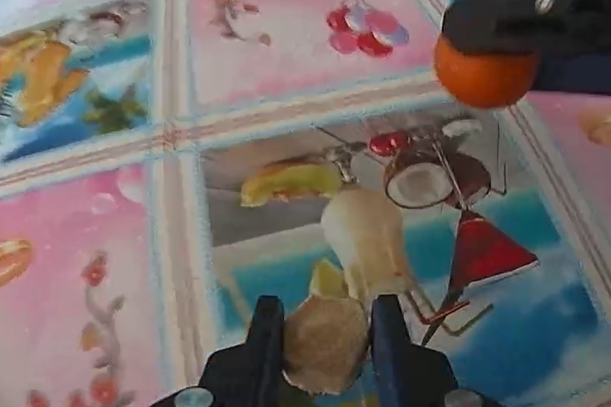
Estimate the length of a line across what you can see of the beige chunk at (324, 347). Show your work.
Actual span ≈ 2.5 cm
Endpoints: (323, 393), (327, 297)
Span in pixels = √((327 − 323)² + (393 − 297)²) = 96 px
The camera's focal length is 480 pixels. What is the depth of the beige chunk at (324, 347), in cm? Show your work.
Distance = focal length × actual span ÷ span in pixels = 480 × 2.5 ÷ 96 = 12.5 cm
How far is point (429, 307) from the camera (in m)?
0.148
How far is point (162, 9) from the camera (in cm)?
25.4
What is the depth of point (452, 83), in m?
0.137
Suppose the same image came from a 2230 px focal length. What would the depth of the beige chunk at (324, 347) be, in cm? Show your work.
Distance = focal length × actual span ÷ span in pixels = 2230 × 2.5 ÷ 96 = 58.1 cm
